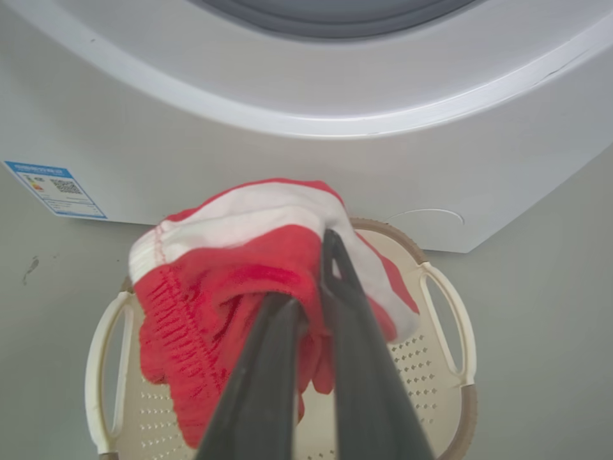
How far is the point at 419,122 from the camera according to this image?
0.894 feet

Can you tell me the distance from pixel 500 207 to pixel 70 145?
0.486 m

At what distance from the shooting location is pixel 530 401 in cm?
41.4

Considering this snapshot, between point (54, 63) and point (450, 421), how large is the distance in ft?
1.432

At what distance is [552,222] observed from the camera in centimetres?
58.9

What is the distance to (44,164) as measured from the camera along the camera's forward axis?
0.346 metres

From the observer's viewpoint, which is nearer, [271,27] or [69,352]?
[271,27]

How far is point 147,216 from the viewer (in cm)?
43.0

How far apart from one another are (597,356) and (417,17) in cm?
57.2

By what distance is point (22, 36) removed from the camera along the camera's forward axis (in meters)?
0.220

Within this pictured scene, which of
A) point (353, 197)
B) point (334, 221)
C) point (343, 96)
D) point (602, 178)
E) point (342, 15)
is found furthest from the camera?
point (602, 178)

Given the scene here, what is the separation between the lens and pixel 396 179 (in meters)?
0.337

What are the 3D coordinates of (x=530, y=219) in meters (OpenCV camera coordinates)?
(0.440, -0.020, 0.586)

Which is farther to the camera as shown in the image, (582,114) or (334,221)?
(582,114)

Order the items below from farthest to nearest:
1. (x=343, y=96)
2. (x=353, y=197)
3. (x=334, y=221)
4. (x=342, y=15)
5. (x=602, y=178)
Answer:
1. (x=602, y=178)
2. (x=353, y=197)
3. (x=343, y=96)
4. (x=342, y=15)
5. (x=334, y=221)

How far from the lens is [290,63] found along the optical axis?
0.820ft

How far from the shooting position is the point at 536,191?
1.131ft

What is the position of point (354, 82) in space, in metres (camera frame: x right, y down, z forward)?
(0.040, -0.126, 0.261)

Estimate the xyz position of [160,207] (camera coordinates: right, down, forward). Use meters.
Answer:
(-0.188, -0.028, 0.410)

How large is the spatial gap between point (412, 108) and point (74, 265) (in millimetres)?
473

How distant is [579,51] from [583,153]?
12.5 cm

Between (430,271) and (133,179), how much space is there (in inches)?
13.48

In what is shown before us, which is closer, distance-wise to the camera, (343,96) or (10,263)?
(343,96)
